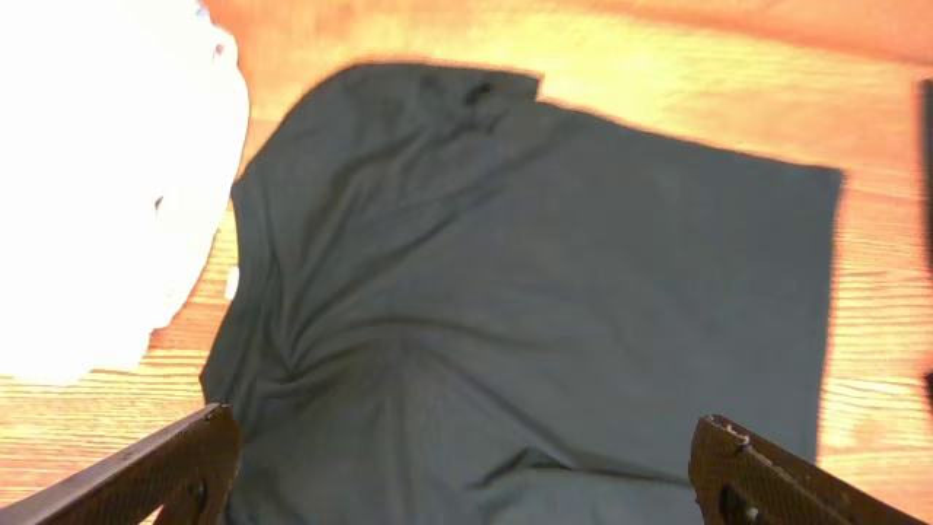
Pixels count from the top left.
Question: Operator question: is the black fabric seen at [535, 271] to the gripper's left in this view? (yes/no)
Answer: no

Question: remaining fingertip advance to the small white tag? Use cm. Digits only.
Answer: 29.3

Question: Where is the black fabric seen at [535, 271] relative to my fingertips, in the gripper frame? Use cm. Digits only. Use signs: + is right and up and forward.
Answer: 6.5, -13.7, 33.8

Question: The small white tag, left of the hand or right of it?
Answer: left

